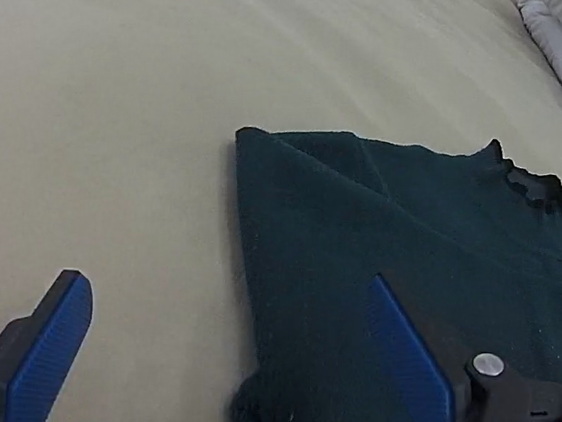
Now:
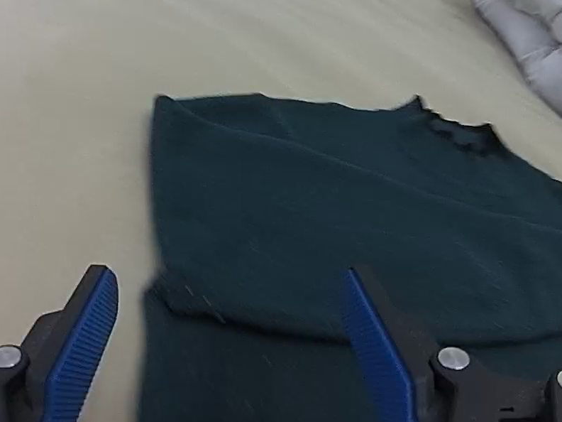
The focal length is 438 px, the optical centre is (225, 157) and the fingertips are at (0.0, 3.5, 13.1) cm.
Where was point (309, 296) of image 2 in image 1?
[405, 407]
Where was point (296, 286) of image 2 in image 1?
[394, 396]
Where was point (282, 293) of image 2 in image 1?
[381, 405]
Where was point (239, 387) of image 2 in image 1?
out of view
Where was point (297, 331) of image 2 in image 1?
out of view
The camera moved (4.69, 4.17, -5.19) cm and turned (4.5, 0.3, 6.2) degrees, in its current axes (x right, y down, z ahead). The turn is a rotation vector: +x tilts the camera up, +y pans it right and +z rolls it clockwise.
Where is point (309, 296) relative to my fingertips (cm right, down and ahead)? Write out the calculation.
Match in image 1: (405, 407)
Lens distortion: too large to triangulate
Estimated depth ≈ 19.9 cm
Right of the camera ≈ 4.0 cm
Down from the camera ≈ 6.6 cm
From the fingertips = (right, down, depth) − fingertips = (4.0, 6.6, 19.9) − (0.0, 3.5, 13.1) = (4.0, 3.1, 6.8) cm
Between the fingers? no
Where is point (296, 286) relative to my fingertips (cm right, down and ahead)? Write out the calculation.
Match in image 1: (394, 396)
Lens distortion: too large to triangulate
Estimated depth ≈ 20.2 cm
Right of the camera ≈ 3.4 cm
Down from the camera ≈ 6.2 cm
From the fingertips = (right, down, depth) − fingertips = (3.4, 6.2, 20.2) − (0.0, 3.5, 13.1) = (3.4, 2.7, 7.1) cm
Between the fingers? no
